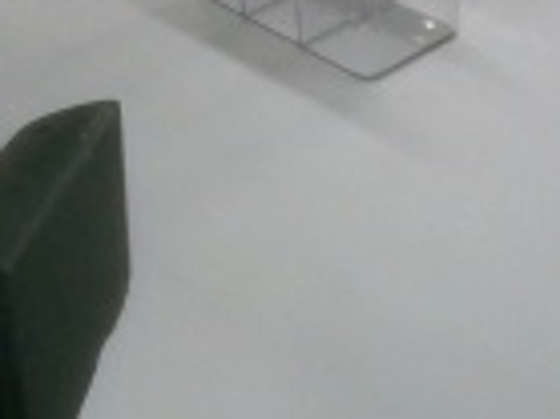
From the camera, how far is pixel (239, 90)? A rough figure will do.
Approximately 36cm

depth of pixel (292, 199)
A rough figure will do.
Approximately 31cm

depth check: pixel (525, 304) vs pixel (465, 78), which is farther
Pixel (465, 78)

in the picture how much farther away pixel (98, 46) is than pixel (473, 175)
A rough figure will do.
Approximately 9cm

Report the depth value at pixel (509, 195). A rough figure will do.
Approximately 30cm

